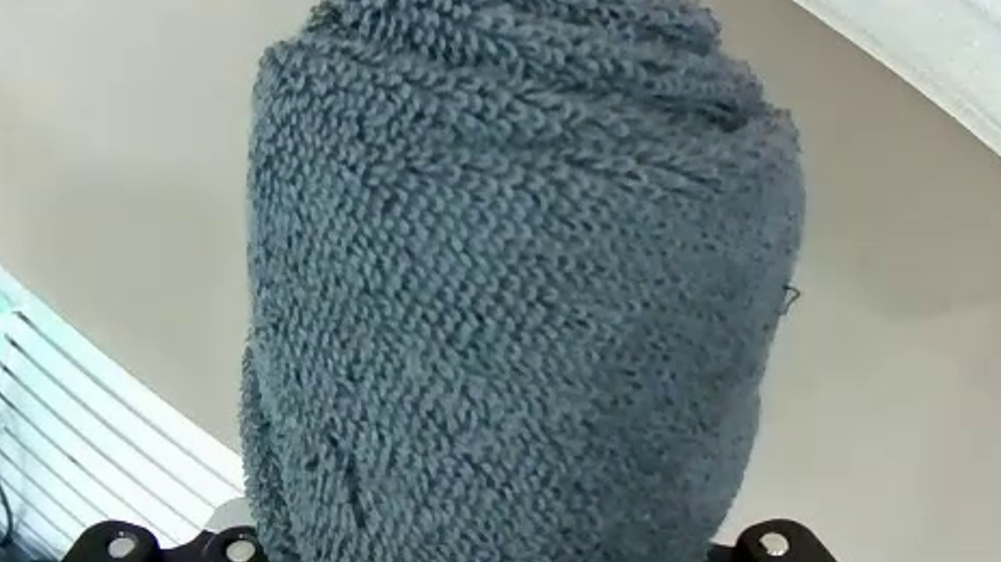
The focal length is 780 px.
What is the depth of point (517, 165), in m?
0.07
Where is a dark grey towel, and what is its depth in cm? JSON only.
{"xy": [515, 329], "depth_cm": 7.5}
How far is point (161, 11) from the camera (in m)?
0.34
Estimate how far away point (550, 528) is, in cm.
7.9
